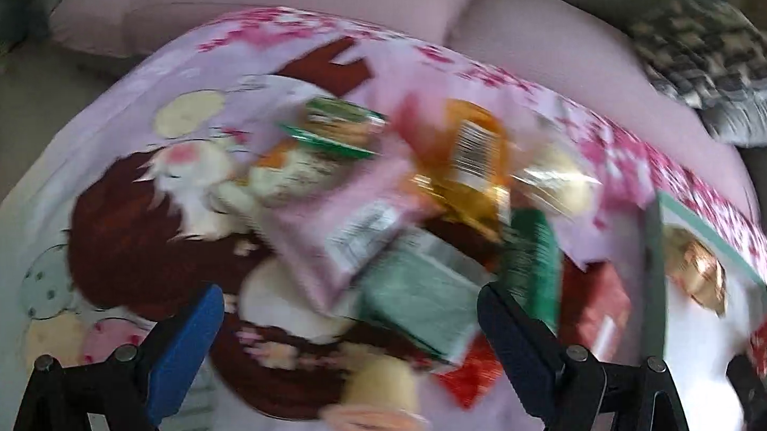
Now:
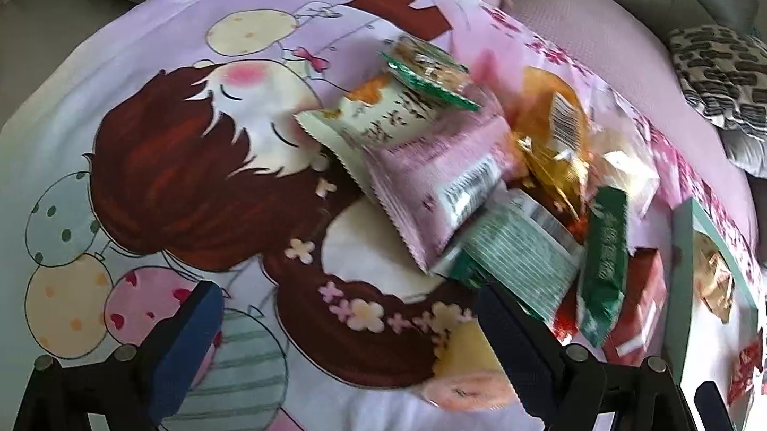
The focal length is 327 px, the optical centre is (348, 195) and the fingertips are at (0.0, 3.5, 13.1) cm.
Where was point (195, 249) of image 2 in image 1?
[145, 303]
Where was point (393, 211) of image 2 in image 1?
[294, 263]
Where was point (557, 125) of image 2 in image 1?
[463, 154]
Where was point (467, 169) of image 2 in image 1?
[352, 217]
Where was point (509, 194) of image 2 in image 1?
[409, 234]
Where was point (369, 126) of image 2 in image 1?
[274, 188]
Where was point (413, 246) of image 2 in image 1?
[313, 293]
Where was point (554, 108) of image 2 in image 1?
[462, 137]
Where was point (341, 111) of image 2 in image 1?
[249, 179]
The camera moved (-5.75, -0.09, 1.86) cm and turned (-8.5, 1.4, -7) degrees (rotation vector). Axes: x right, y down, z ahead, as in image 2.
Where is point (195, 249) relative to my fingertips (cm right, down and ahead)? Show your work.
In image 1: (145, 303)
Lens distortion: too large to triangulate
Depth ≈ 14.5 cm
Right of the camera ≈ -7.4 cm
Down from the camera ≈ 2.6 cm
Offset = (right, down, depth) − fingertips = (-7.4, 2.6, 14.5) − (0.0, 3.5, 13.1) = (-7.4, -0.9, 1.4) cm
Between the fingers? no
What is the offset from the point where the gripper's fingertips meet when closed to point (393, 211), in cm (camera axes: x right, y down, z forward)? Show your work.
In image 1: (294, 263)
Lens distortion: small
With the camera's turn undone = (294, 263) rotated by (8.5, -1.4, 7) degrees = (282, 206)
Shift in x = 282 − 393 = -111 px
Pixels from centre = 282 − 348 = -66 px
Depth = (focal length × move right − pixels from centre × move ahead) / shift = (327 × (-5.75) − (-66) × 1.86) / (-111) = (-1880.25 − (-122.76)) / (-111) = -1757.49 / (-111) = 15.8 cm
Right of the camera = (x − centre x) × depth / focal length = (393 − 348) × 15.8 / 327 = 2.2 cm
Down from the camera = (y − centre y) × depth / focal length = (211 − 195) × 15.8 / 327 = 0.8 cm
Offset = (right, down, depth) − fingertips = (2.2, 0.8, 15.8) − (0.0, 3.5, 13.1) = (2.2, -2.7, 2.7) cm
Between the fingers? no
